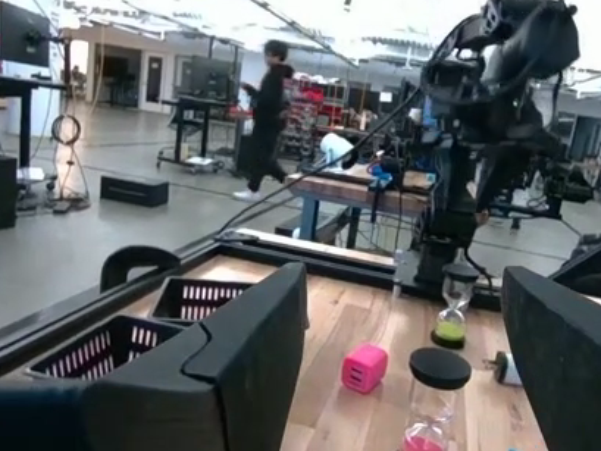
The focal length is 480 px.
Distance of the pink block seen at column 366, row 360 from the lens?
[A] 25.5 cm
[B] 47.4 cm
B
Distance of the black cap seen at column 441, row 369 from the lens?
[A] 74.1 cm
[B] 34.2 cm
B
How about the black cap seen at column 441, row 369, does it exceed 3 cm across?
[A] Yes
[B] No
A
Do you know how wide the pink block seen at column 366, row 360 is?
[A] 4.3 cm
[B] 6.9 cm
A
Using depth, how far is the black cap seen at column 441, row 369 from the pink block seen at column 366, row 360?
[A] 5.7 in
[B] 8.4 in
A
